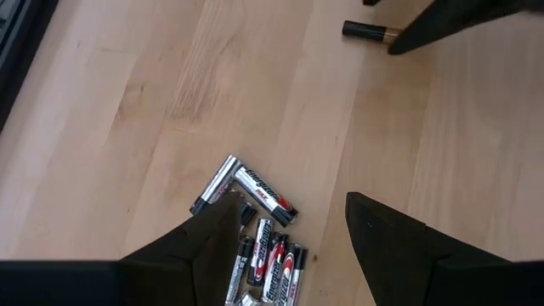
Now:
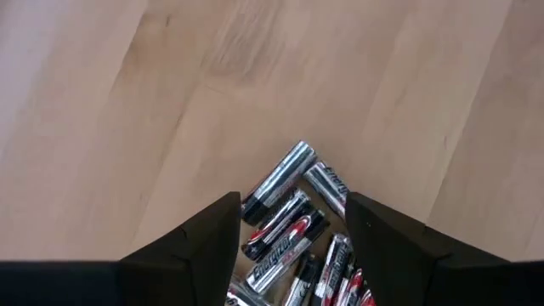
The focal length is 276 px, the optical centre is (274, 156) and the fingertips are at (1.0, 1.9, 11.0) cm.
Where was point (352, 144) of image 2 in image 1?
[270, 151]
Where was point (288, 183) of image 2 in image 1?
[224, 185]
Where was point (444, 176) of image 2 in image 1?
[339, 164]
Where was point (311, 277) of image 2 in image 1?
[247, 253]
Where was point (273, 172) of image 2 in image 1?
[213, 179]
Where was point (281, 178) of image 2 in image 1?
[220, 183]
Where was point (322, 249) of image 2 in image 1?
[253, 231]
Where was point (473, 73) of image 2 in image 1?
[348, 91]
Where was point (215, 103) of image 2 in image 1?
[175, 138]
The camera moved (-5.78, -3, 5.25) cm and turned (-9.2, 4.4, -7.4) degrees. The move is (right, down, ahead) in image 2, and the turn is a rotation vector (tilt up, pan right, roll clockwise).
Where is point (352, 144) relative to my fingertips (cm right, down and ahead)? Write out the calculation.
In image 1: (270, 151)
Lens distortion: small
Corrected for the turn = (270, 151) rotated by (9.2, -4.4, 7.4) degrees = (252, 104)
Shift in x = 252 − 352 = -100 px
Pixels from centre = 252 − 274 = -22 px
Depth = (focal length × move right − pixels from centre × move ahead) / shift = (276 × (-5.78) − (-22) × 5.25) / (-100) = (-1595.28 − (-115.5)) / (-100) = -1479.78 / (-100) = 14.8 cm
Right of the camera = (x − centre x) × depth / focal length = (352 − 274) × 14.8 / 276 = 4.2 cm
Down from the camera = (y − centre y) × depth / focal length = (144 − 156) × 14.8 / 276 = -0.6 cm
From the fingertips = (right, down, depth) − fingertips = (4.2, -0.6, 14.8) − (1.0, 1.9, 11.0) = (3.2, -2.5, 3.8) cm
Is that point where the fingertips would close? no
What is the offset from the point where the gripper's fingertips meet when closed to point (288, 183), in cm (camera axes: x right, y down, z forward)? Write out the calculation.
In image 1: (224, 185)
Lens distortion: small
Corrected for the turn = (224, 185) rotated by (9.2, -4.4, 7.4) degrees = (201, 133)
Shift in x = 201 − 288 = -87 px
Pixels from centre = 201 − 274 = -73 px
Depth = (focal length × move right − pixels from centre × move ahead) / shift = (276 × (-5.78) − (-73) × 5.25) / (-87) = (-1595.28 − (-383.25)) / (-87) = -1212.03 / (-87) = 13.9 cm
Right of the camera = (x − centre x) × depth / focal length = (288 − 274) × 13.9 / 276 = 0.7 cm
Down from the camera = (y − centre y) × depth / focal length = (183 − 156) × 13.9 / 276 = 1.4 cm
From the fingertips = (right, down, depth) − fingertips = (0.7, 1.4, 13.9) − (1.0, 1.9, 11.0) = (-0.3, -0.5, 2.9) cm
Is that point where the fingertips would close? no
